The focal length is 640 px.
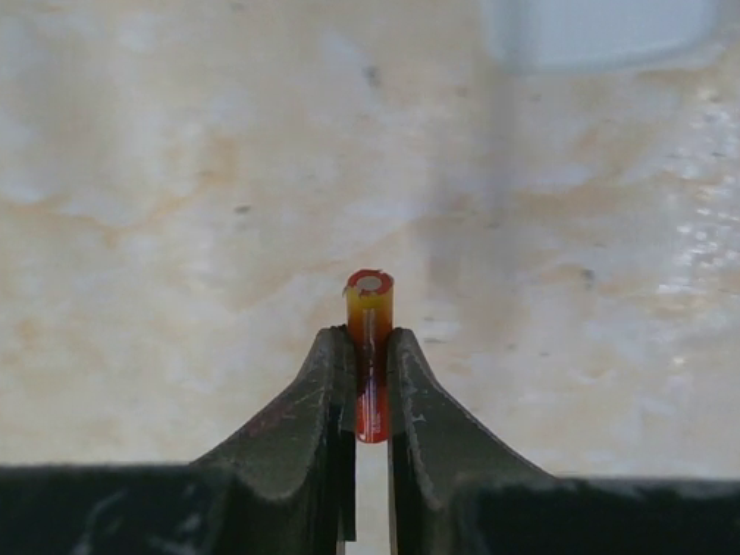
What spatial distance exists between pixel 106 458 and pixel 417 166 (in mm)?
177

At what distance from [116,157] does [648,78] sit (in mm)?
164

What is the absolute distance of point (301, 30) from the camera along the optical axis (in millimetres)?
179

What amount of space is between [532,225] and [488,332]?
0.121 ft

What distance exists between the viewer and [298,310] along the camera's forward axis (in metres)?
0.212

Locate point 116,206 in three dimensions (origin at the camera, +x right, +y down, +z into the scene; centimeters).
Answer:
(-8.6, -2.4, 21.7)

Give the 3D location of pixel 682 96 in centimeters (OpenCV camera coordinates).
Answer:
(8.0, -4.7, 15.8)

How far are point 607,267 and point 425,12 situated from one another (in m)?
0.087

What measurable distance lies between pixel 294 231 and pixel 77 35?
0.092 meters

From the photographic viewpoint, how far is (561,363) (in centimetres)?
19.3

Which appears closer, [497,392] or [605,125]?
[605,125]

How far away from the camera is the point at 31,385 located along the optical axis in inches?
10.17

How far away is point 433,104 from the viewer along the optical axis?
0.176 m

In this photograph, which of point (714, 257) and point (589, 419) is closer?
point (714, 257)

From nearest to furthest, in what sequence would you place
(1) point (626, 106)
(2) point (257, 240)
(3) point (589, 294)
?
(1) point (626, 106)
(3) point (589, 294)
(2) point (257, 240)

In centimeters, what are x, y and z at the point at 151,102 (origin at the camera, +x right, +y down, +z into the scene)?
(-6.9, -5.5, 19.9)

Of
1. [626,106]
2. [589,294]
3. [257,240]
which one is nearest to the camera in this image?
[626,106]

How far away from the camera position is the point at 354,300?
13.7cm

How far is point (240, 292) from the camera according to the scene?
0.708 feet

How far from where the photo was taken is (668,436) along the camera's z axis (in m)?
0.192

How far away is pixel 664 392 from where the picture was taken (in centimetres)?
18.8

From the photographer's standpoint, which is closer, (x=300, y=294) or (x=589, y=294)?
(x=589, y=294)

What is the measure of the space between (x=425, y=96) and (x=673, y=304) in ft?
0.301
